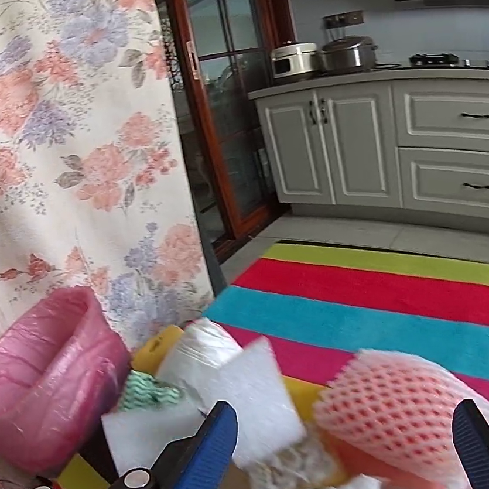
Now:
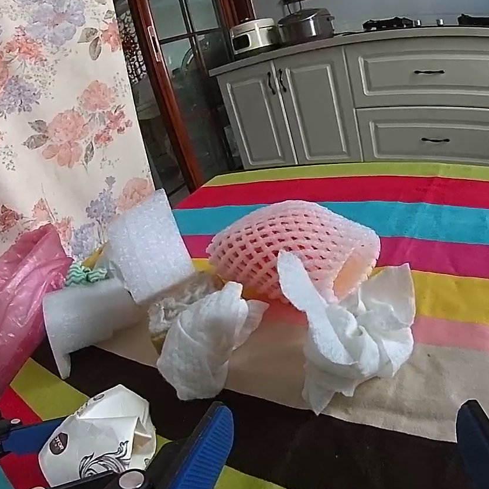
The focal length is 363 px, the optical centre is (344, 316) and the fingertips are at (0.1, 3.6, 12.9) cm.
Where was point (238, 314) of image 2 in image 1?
out of view
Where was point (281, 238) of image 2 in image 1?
[409, 411]
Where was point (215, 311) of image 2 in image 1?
out of view
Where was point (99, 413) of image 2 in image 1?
out of view
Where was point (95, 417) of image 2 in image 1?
out of view
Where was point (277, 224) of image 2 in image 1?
[403, 391]
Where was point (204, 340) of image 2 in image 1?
out of view
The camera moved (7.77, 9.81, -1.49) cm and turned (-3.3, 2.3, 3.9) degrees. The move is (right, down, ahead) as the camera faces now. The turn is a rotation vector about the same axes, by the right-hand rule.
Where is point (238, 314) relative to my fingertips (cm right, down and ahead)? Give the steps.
Match in image 1: out of view, so can't triangulate
Estimated depth ~ 19.7 cm
Right of the camera ~ -6.0 cm
Down from the camera ~ -0.1 cm
Offset = (right, down, depth) - fingertips = (-6.0, -0.1, 19.7) - (0.1, 3.6, 12.9) = (-6.1, -3.7, 6.8) cm
If I closed now, would that point be between the fingertips? no
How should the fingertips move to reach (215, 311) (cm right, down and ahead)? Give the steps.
Match in image 1: out of view, so can't triangulate
Estimated depth ~ 19.2 cm
Right of the camera ~ -7.1 cm
Down from the camera ~ -0.3 cm
Offset = (right, down, depth) - fingertips = (-7.1, -0.3, 19.2) - (0.1, 3.6, 12.9) = (-7.2, -3.9, 6.3) cm
If I closed now, would that point be between the fingertips? no
